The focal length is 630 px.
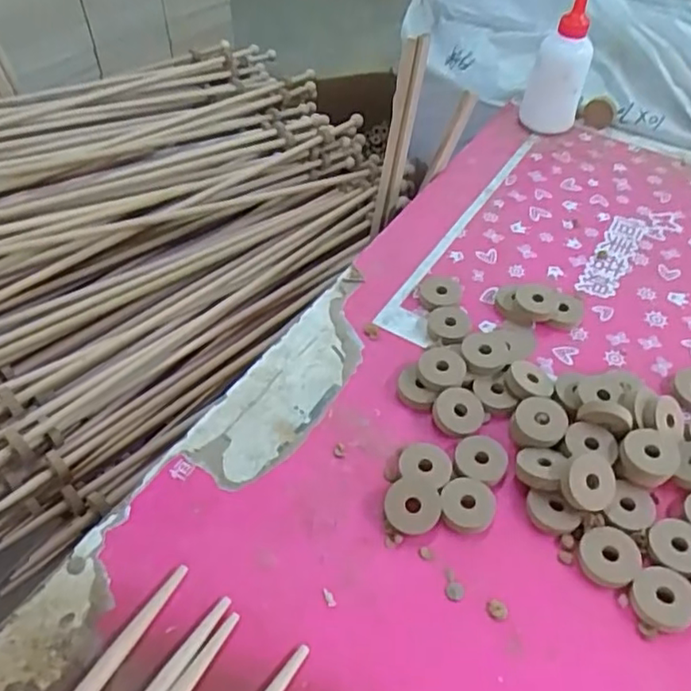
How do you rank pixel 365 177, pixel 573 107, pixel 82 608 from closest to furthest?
1. pixel 82 608
2. pixel 573 107
3. pixel 365 177

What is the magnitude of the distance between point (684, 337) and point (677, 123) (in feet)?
1.010

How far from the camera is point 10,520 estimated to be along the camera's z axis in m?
0.601

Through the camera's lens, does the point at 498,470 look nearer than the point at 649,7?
Yes

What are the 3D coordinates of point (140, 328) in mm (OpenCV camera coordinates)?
(-240, -20, 734)

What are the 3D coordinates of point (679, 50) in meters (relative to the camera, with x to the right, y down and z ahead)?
(0.368, -0.325, 0.691)

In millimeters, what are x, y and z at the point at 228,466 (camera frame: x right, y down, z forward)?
(-79, 81, 422)

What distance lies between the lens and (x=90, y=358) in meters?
0.702

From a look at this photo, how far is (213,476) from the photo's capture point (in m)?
0.417

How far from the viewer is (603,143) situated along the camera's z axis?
687 mm

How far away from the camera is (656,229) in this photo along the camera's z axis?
58.7cm

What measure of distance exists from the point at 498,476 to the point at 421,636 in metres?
0.114

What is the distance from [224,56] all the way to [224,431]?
82.4cm

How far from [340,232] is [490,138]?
0.236m

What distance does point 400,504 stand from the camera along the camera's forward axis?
395 millimetres

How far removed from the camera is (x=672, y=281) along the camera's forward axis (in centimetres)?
54.8

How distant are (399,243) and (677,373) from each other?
0.246 metres

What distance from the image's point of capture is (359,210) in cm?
87.0

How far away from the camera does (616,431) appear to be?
42.1cm

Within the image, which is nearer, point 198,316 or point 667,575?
point 667,575

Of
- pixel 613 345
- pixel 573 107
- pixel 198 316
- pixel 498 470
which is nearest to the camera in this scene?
pixel 498 470

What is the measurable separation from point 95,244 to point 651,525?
62.1 cm
